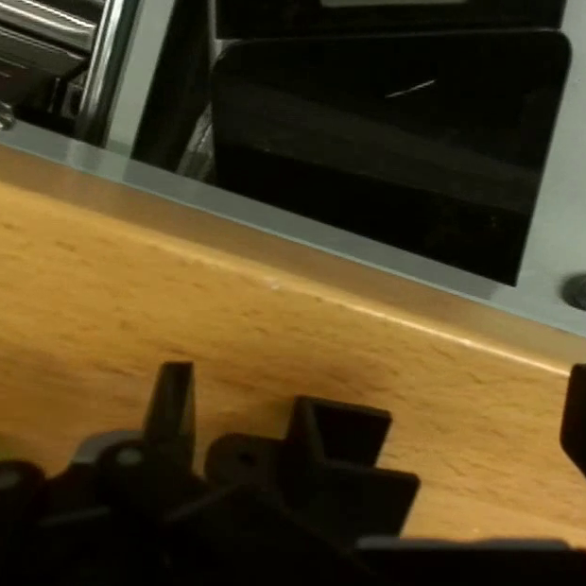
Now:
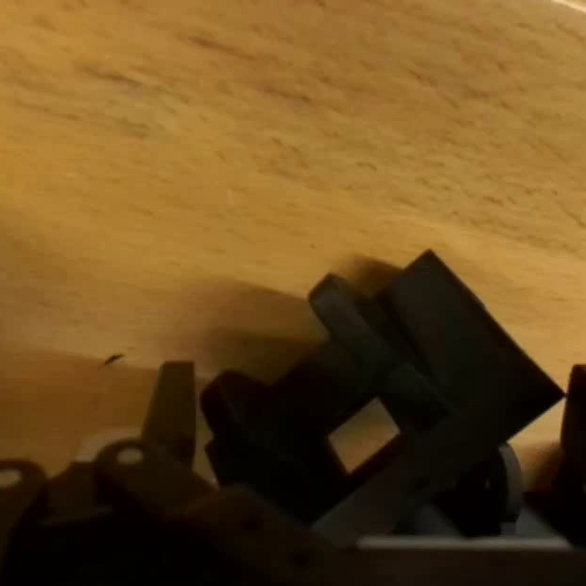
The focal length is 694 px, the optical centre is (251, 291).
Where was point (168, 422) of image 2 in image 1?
on the gripper
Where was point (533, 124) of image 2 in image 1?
[420, 408]
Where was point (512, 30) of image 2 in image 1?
[403, 351]
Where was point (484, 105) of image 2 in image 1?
[383, 395]
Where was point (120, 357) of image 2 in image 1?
hidden
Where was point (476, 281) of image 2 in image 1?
hidden
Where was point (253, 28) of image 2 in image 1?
[216, 344]
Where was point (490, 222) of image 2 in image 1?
hidden
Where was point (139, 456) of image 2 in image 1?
on the gripper
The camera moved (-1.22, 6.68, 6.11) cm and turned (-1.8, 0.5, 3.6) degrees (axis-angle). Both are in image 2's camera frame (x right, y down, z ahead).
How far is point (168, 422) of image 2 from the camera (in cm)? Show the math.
Match in image 1: it moves with the camera, so can't triangulate
Estimated depth ≈ 12.8 cm
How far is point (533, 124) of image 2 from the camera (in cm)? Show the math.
Match in image 1: (420, 408)
Lens distortion: small
Corrected for the turn = (420, 408) rotated by (1.8, -0.5, -3.6) degrees = (419, 375)
Parallax in y = 375 - 124 = 251 px
Pixels from centre = 375 - 291 = 84 px
Depth = (focal length · move down - pixels from centre · move ahead) / parallax = (694 · 6.68 - 84 · 6.11) / 251 = (4635.92 - 513.24) / 251 = 4122.68 / 251 = 16.4 cm
